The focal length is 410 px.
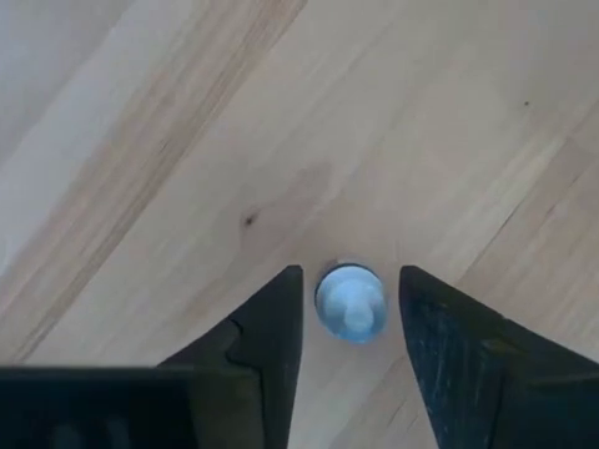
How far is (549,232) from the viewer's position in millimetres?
119

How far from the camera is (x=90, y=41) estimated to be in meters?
0.124

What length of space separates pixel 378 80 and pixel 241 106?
1.66 inches

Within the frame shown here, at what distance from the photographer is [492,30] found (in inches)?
4.74

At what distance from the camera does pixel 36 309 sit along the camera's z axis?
0.404 ft

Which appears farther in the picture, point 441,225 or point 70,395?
point 441,225

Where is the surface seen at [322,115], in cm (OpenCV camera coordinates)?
(0.7, -3.3, 12.2)

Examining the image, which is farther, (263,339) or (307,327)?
(307,327)

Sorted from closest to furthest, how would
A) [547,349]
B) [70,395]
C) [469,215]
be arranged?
[70,395] → [547,349] → [469,215]

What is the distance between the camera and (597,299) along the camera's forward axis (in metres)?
0.118

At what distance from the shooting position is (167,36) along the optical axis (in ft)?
0.405

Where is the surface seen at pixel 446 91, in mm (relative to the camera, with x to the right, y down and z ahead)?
(44, -40, 121)

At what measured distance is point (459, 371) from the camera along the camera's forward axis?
0.072 metres

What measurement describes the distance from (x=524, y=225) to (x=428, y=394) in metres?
0.063

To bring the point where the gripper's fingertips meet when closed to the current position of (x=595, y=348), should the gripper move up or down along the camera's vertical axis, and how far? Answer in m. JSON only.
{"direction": "down", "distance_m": 0.019}

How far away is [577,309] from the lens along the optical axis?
0.118 meters

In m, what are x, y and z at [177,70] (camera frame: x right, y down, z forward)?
(-0.037, -0.047, 0.123)

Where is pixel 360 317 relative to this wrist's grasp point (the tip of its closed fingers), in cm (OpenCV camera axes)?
(0.0, 0.2, -2.2)

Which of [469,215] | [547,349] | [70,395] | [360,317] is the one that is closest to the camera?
[70,395]

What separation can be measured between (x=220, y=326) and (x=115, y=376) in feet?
0.118

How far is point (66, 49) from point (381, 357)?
13.4cm

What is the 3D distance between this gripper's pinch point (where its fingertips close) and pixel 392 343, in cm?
2.5

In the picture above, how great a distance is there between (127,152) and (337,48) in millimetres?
71

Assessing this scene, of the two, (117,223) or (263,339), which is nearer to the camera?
(263,339)

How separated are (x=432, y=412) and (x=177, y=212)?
86mm

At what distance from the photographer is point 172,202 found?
0.122 m

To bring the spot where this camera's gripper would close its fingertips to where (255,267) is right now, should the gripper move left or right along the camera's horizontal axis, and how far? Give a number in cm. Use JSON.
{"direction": "left", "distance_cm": 2.6}
